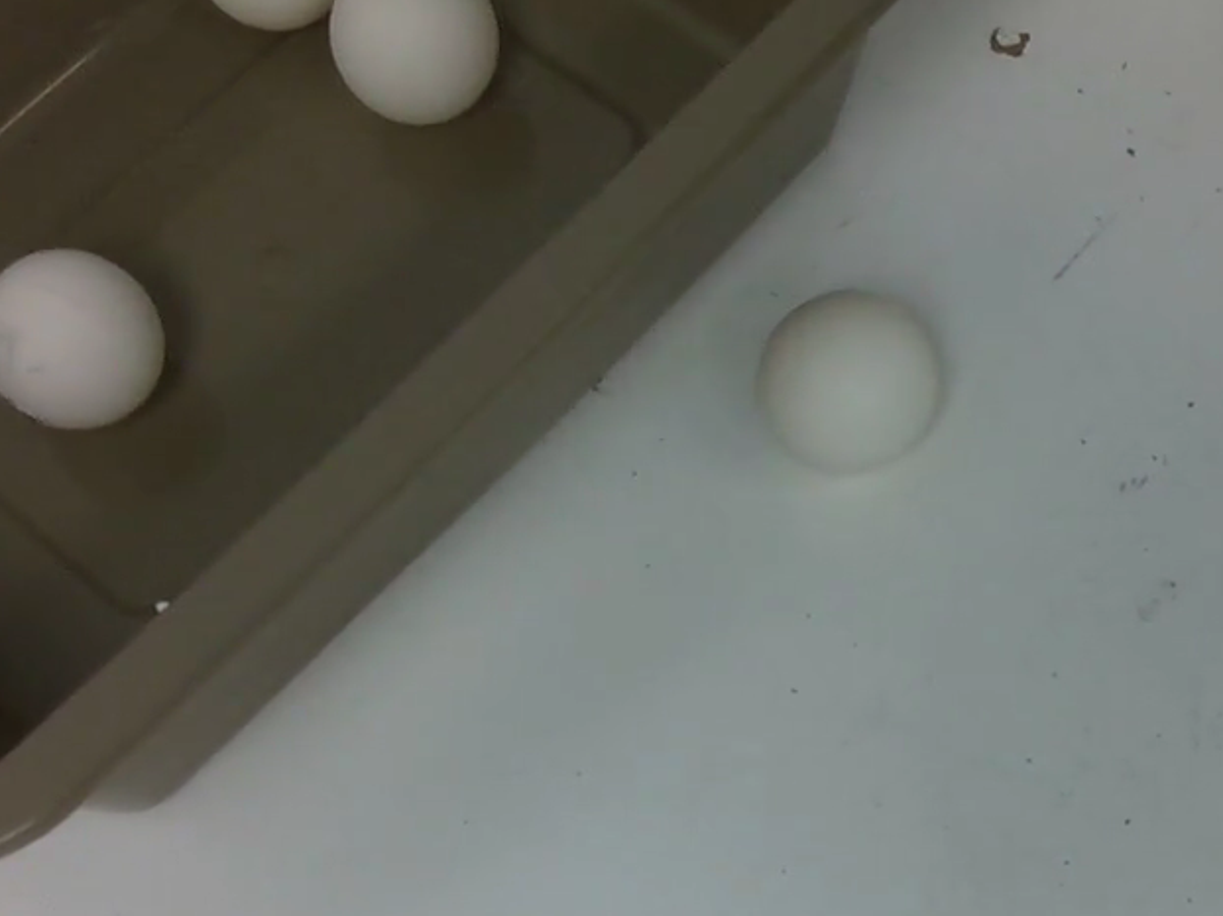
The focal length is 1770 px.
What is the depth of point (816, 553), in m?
0.411
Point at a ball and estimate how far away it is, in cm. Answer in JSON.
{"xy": [71, 327], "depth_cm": 39.8}
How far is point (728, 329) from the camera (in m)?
0.435
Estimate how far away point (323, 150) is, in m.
0.458
